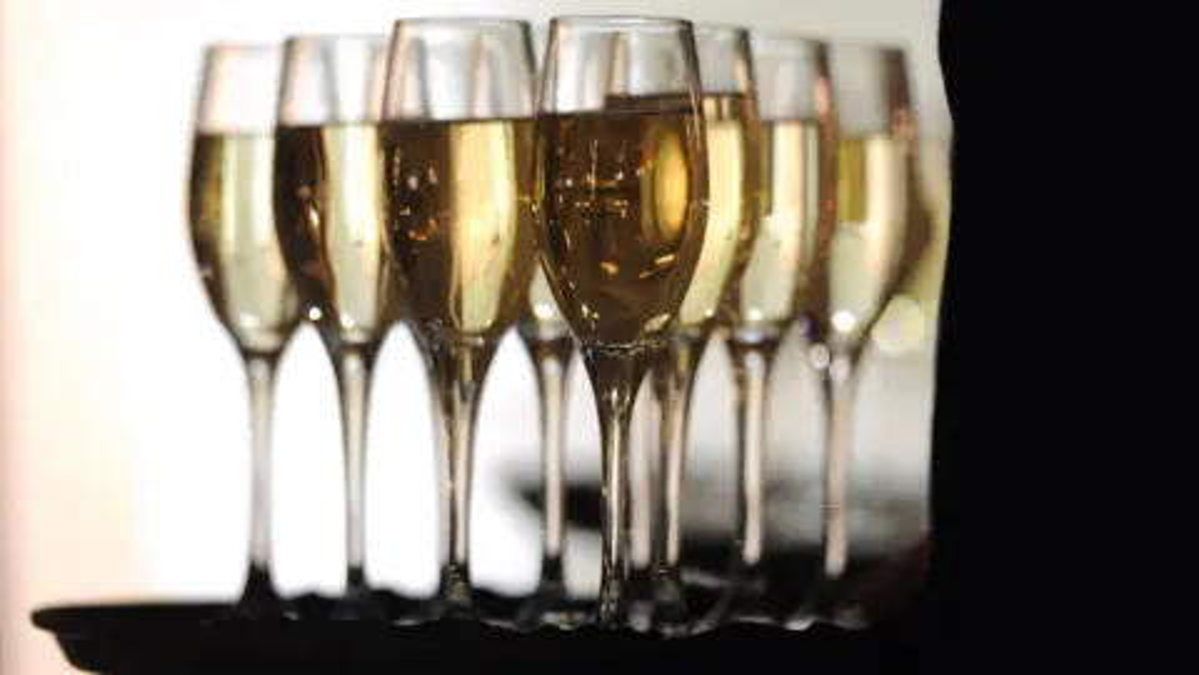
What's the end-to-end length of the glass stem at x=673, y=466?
around 10.5 cm
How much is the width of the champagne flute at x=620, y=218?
around 5.7 cm
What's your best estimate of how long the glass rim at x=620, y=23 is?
around 4.8 cm
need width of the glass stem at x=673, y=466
around 1.0 cm
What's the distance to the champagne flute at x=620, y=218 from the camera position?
around 105.4 cm
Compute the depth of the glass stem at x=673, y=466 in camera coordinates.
around 118.8 cm
